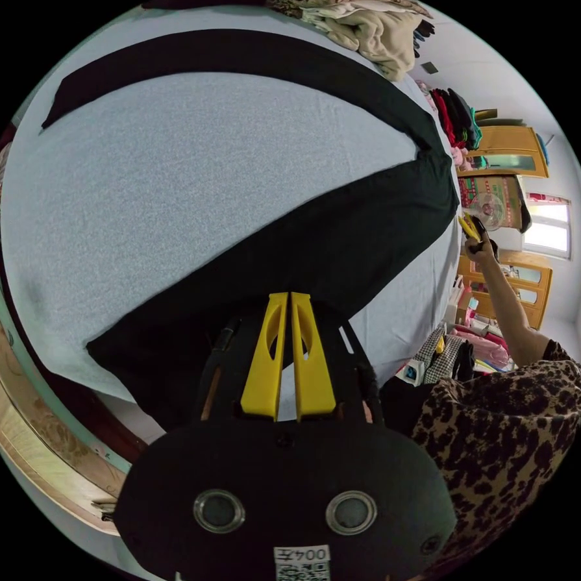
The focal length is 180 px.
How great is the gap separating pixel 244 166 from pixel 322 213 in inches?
5.49

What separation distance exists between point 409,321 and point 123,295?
0.676 m

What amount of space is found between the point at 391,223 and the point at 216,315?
0.408m

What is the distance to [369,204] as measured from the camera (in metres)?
0.332

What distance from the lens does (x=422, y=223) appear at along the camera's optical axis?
464 mm

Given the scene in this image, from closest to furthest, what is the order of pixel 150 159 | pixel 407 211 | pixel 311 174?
pixel 150 159 → pixel 311 174 → pixel 407 211

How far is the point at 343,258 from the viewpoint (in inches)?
12.30

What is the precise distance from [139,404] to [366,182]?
55.1cm

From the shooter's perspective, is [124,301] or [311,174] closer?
[124,301]

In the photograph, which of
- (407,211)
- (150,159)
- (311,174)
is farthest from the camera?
(407,211)

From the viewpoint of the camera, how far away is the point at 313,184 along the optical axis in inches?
10.49

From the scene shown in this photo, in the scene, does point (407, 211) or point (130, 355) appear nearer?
point (130, 355)

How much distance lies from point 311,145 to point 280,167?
84 mm

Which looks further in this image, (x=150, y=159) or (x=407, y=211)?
(x=407, y=211)

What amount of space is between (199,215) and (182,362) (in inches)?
7.40

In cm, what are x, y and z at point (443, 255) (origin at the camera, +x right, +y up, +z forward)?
(64.9, 15.5, 61.2)

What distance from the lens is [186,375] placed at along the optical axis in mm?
208

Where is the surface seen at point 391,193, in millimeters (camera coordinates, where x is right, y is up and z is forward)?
(244, 235, 370)

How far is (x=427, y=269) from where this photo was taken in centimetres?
52.2

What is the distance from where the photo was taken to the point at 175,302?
19.4 cm

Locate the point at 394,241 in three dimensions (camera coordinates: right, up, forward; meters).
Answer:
(0.246, 0.117, 0.389)

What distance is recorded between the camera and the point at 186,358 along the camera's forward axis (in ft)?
0.677

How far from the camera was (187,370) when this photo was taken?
208mm
